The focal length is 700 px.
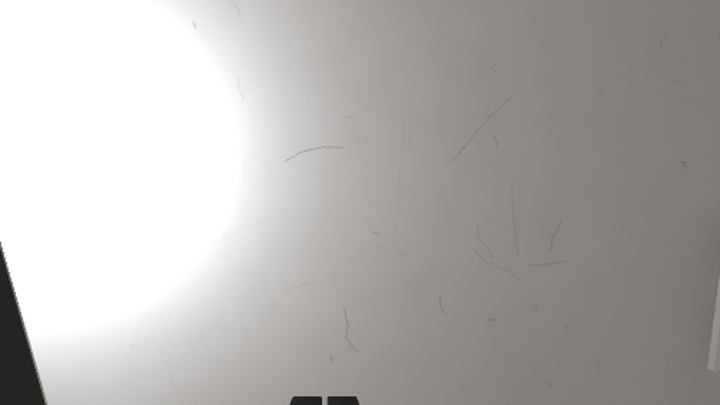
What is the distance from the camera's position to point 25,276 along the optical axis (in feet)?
0.880

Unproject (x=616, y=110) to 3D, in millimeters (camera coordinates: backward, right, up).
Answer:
(-261, 93, 33)

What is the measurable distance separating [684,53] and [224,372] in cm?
20.8

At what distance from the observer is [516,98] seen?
0.260 m

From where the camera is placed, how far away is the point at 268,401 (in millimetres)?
274

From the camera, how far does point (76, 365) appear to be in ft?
0.894

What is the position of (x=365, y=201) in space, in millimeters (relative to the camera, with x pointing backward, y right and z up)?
(-265, 2, 1)

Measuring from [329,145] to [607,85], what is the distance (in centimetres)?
10.3

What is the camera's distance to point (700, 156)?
263 mm

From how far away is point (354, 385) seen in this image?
0.274m

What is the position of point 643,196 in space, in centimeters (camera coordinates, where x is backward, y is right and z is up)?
(-26.5, 10.4, 0.2)

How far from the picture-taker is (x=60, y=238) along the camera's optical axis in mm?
266

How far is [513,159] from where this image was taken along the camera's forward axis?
0.263 meters

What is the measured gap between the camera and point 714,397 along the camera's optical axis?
0.274 metres
